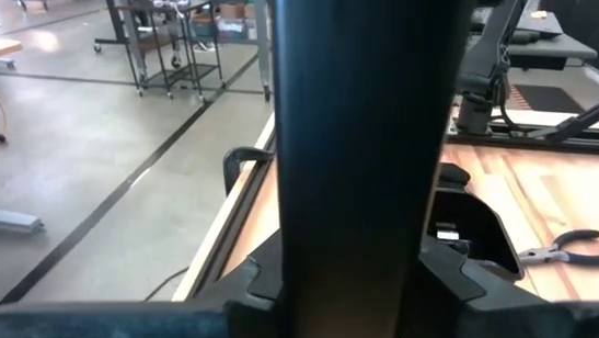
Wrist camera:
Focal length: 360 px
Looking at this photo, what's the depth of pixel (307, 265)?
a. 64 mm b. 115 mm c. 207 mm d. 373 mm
a. 64 mm
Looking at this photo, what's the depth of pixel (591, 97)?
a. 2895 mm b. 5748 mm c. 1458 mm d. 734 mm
a. 2895 mm
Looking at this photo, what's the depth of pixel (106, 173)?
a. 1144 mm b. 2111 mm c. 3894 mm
b. 2111 mm
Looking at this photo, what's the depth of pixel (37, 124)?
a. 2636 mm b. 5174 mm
a. 2636 mm
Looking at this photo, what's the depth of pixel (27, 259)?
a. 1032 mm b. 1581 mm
b. 1581 mm
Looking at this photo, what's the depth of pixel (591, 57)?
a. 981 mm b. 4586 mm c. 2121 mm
a. 981 mm
